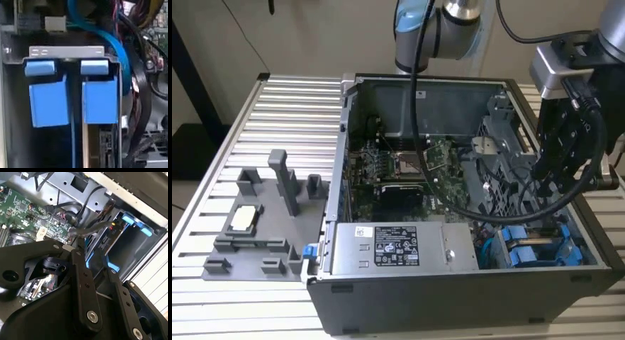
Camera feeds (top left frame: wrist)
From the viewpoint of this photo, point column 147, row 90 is 9.4 in away.
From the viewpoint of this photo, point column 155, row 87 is 13.4 in away.
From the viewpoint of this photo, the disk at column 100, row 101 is 8.2 in away.
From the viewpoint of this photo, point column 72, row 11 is 10.4 in away.
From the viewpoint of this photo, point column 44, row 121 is 8.3 in away.
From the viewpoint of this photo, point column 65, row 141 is 14.1 in away.
